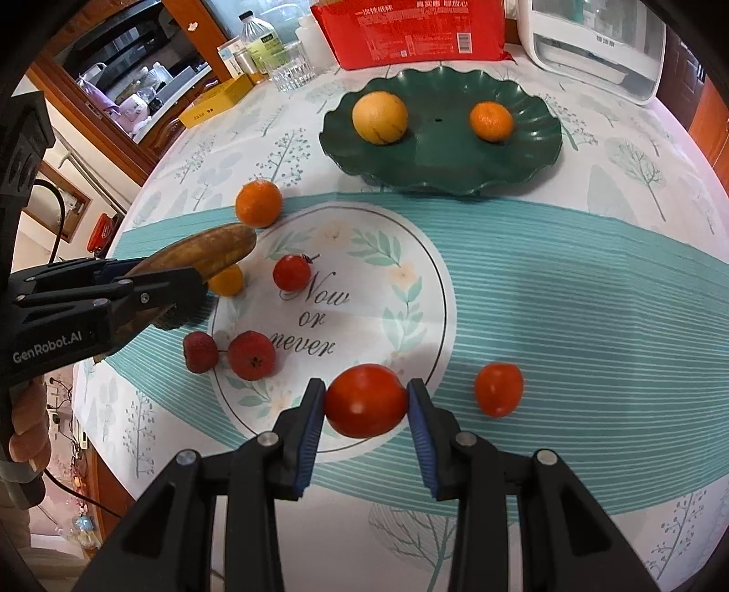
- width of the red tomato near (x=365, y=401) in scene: 3.5 cm.
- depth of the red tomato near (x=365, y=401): 10.7 cm.
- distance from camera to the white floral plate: 18.9 cm.
